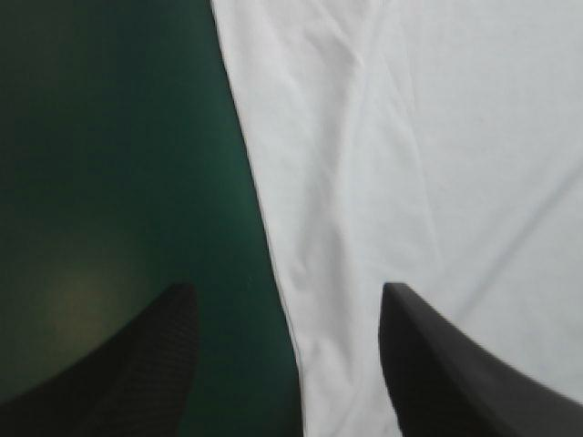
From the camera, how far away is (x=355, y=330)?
0.292m

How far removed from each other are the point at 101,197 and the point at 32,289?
0.233ft

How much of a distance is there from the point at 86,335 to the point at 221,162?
139mm

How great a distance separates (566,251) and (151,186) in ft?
0.921

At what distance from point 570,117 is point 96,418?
0.347 meters

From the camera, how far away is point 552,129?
12.35 inches

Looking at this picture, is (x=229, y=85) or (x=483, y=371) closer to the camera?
(x=483, y=371)

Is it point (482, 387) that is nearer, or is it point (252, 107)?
point (482, 387)

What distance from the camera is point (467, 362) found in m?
0.080

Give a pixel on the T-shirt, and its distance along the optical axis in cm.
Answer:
(429, 165), 30.7 cm

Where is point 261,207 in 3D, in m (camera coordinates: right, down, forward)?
(-0.017, 0.007, 0.297)

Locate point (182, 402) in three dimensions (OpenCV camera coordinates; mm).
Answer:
(-25, 49, 107)

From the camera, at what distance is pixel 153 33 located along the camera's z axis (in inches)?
12.29

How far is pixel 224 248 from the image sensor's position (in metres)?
0.296

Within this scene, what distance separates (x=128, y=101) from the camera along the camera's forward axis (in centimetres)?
30.5

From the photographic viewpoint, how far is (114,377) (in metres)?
0.074

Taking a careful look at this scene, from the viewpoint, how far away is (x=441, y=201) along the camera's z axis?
30.5 cm
